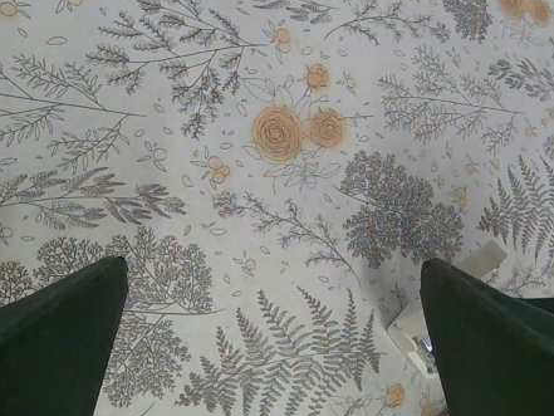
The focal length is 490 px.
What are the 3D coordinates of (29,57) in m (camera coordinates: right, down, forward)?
(-0.142, -0.086, 0.279)

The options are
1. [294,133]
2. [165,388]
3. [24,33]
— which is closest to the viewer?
[24,33]

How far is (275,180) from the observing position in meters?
0.342

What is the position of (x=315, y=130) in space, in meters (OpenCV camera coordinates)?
(0.028, -0.057, 0.358)

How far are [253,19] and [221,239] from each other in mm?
154

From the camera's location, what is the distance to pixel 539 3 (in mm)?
473

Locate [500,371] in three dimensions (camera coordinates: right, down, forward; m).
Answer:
(0.044, 0.032, 0.096)

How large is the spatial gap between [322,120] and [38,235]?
0.204m

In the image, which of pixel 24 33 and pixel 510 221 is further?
pixel 510 221

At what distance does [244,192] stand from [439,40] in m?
0.224

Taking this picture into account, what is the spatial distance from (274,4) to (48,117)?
17.3 centimetres

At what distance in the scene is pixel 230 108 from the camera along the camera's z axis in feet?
1.082

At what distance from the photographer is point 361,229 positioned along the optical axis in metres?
0.371

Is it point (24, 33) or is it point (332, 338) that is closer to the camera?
point (24, 33)

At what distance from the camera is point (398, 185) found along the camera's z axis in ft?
1.274

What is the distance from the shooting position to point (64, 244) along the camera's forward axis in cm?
28.3

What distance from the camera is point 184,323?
1.020 feet

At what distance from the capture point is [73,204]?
0.286 meters

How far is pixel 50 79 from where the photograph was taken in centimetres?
28.3

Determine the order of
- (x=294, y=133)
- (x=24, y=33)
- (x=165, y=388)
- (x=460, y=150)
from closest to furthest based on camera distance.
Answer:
(x=24, y=33) < (x=165, y=388) < (x=294, y=133) < (x=460, y=150)

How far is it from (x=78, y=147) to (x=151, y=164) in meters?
0.043

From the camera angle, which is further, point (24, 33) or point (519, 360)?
point (24, 33)

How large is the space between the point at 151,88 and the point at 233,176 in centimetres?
7.6
